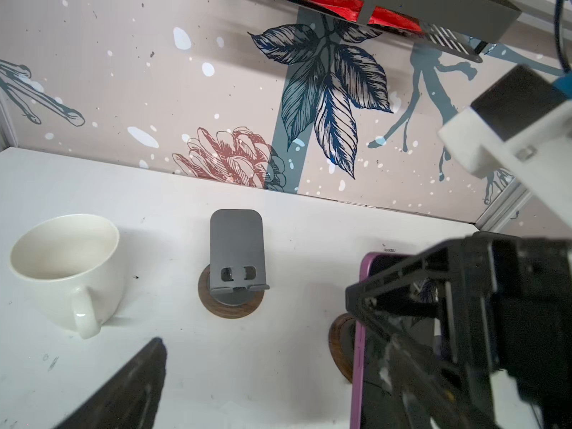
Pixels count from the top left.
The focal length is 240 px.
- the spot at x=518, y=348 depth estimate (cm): 9.0
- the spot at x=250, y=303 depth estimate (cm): 33.2
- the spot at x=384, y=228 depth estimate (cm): 56.9
